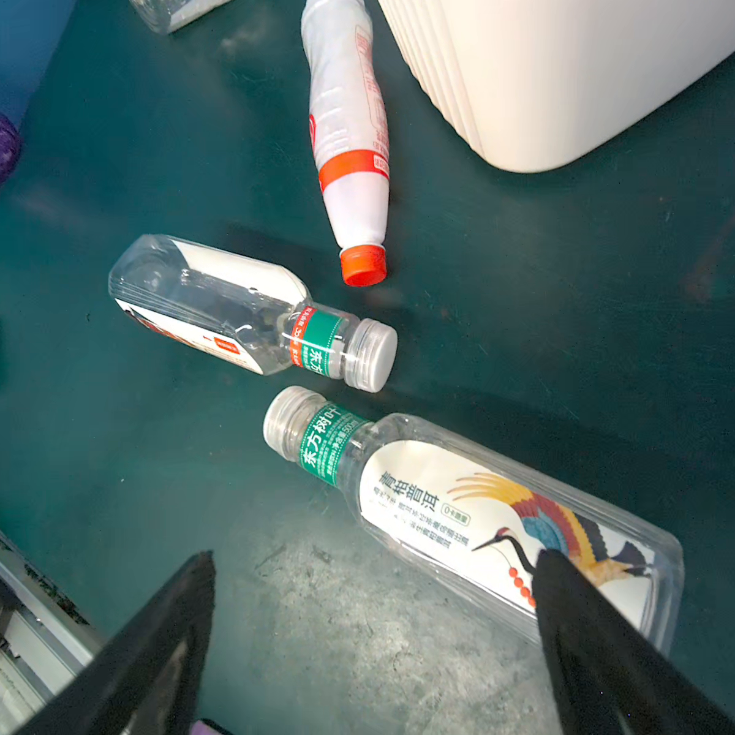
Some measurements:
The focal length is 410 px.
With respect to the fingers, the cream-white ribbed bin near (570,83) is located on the right.
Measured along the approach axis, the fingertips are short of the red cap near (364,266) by 0.20 m.
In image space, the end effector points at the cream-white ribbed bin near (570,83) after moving up.
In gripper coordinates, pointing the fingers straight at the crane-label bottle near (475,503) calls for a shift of 0.05 m right and 0.05 m down.
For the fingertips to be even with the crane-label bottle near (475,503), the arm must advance 0.07 m.
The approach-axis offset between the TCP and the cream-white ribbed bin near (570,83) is 0.16 m.
